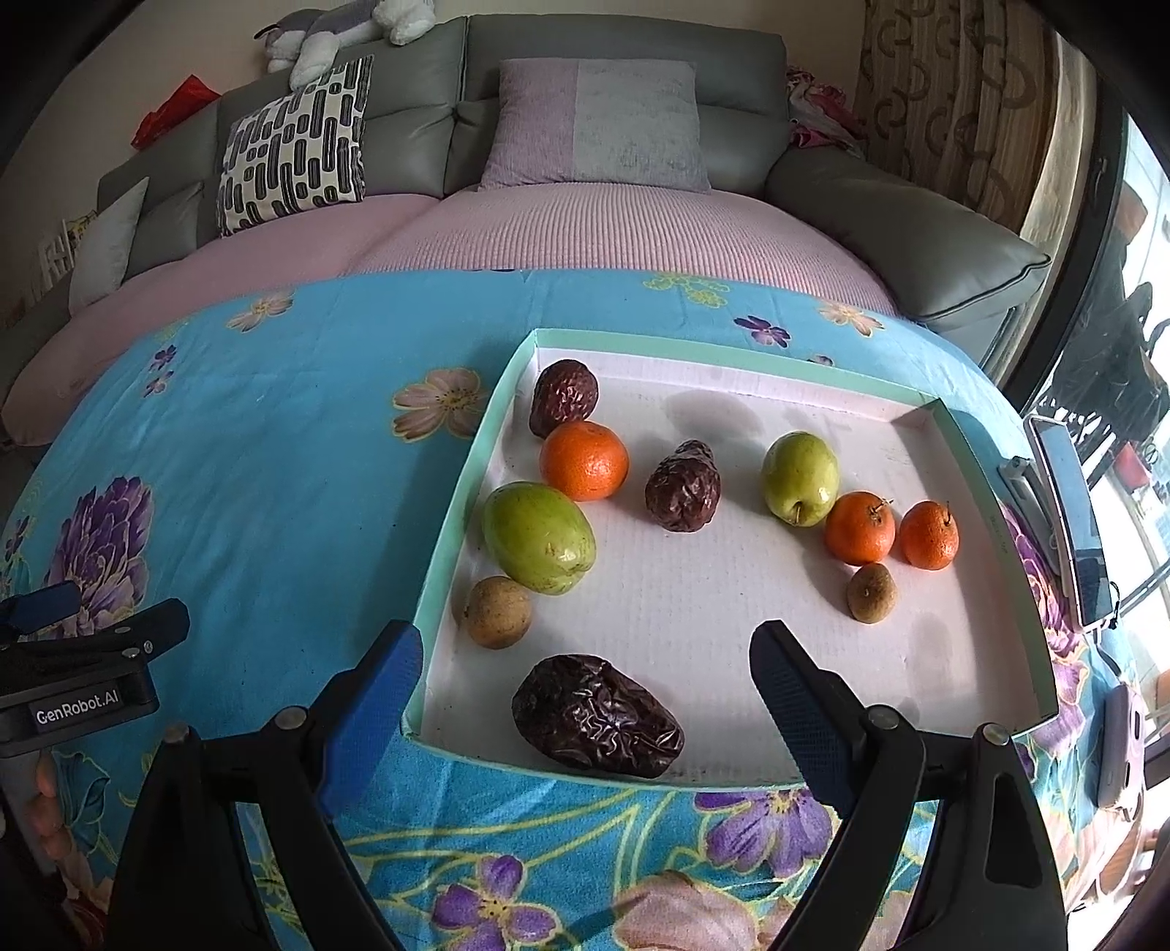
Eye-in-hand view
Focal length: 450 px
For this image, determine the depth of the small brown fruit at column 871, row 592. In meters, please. 0.160
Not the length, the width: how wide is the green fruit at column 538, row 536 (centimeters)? 4.7
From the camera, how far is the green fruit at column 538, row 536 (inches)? 6.2
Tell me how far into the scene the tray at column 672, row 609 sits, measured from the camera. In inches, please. 6.9
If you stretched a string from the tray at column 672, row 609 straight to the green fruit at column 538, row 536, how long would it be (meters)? 0.063
